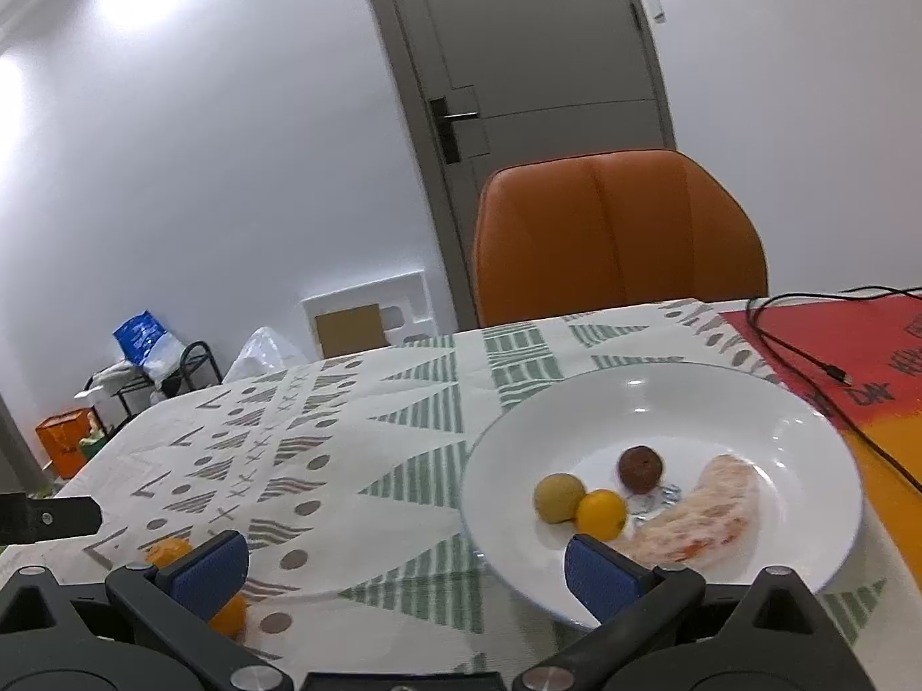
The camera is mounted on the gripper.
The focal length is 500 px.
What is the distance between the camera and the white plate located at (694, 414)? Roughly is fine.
0.27m
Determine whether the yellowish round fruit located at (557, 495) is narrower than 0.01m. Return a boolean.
False
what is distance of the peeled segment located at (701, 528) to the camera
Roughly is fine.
0.19m
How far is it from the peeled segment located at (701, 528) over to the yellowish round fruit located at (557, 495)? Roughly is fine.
0.08m
